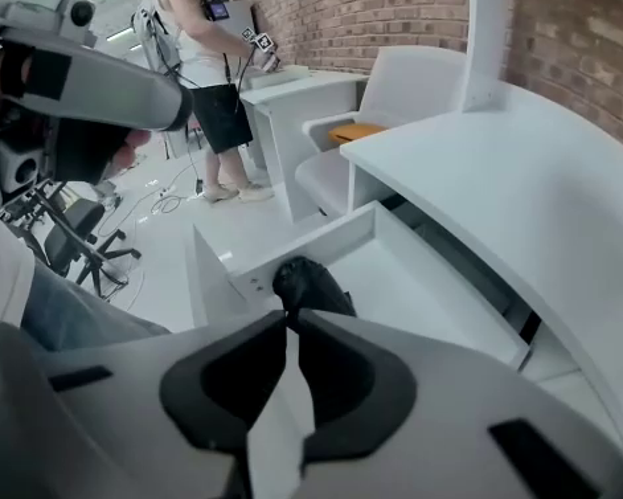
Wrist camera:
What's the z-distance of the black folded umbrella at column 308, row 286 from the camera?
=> ~28.4 centimetres
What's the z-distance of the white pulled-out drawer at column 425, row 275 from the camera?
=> ~31.5 centimetres
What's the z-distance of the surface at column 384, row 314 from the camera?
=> ~32.1 centimetres
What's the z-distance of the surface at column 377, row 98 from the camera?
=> ~69.3 centimetres
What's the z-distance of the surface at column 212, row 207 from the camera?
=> ~141.6 centimetres
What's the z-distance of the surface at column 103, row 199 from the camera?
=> ~155.2 centimetres
